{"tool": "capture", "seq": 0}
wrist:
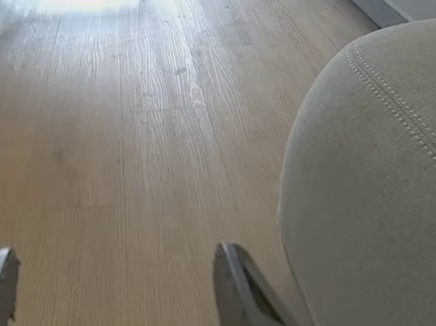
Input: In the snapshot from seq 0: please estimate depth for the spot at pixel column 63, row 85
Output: 108.5 centimeters
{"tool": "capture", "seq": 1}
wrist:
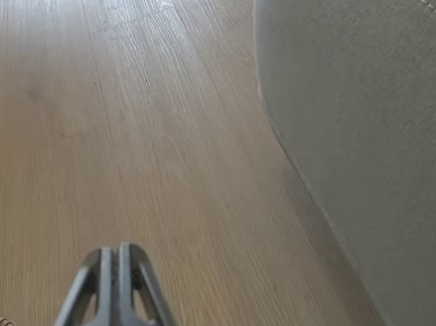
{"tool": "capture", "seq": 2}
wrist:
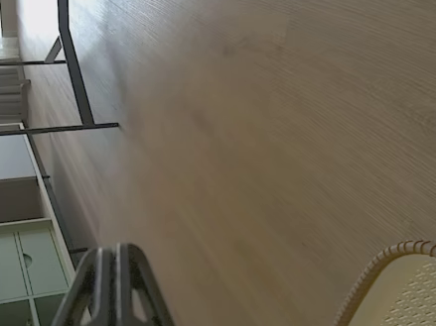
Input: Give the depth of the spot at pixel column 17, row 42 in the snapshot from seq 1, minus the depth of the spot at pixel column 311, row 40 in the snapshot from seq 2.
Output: 24.6 centimeters
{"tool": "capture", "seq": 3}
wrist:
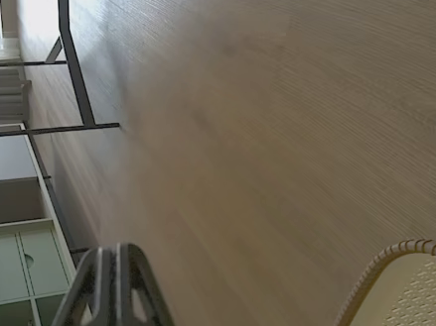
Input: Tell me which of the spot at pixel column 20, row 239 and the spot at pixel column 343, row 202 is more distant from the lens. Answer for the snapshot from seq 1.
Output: the spot at pixel column 20, row 239
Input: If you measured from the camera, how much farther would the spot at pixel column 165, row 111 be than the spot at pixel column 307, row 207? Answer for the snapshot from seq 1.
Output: 15.1 centimeters
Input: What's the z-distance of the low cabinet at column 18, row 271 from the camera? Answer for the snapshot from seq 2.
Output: 163.8 centimeters
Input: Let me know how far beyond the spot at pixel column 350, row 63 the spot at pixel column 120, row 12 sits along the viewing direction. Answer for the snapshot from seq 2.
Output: 76.9 centimeters
